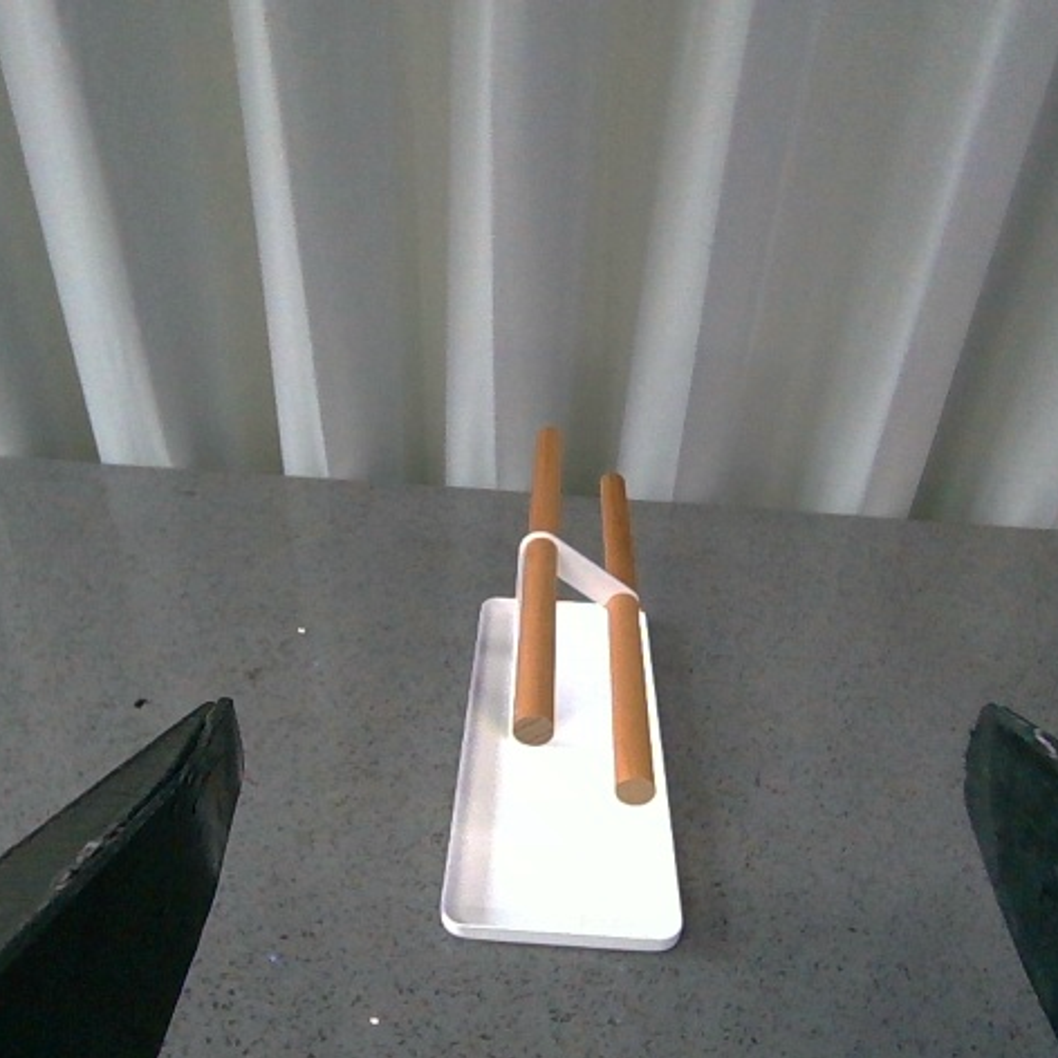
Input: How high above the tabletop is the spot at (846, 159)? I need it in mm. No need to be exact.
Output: 268
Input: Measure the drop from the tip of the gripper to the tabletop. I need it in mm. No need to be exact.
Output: 273
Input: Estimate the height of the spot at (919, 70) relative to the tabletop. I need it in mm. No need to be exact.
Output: 324
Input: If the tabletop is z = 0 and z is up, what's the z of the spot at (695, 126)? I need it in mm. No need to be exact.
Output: 285
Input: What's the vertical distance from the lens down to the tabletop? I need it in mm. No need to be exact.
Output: 343
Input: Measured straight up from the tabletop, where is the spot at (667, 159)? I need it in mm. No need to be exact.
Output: 262
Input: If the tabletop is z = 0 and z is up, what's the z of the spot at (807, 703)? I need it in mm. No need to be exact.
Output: 0
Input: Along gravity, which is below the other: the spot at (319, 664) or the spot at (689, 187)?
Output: spot at (319, 664)
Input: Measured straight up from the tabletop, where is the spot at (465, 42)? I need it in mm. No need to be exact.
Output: 327
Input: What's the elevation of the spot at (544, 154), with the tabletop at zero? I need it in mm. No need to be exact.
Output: 263
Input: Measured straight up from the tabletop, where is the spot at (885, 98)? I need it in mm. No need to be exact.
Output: 307
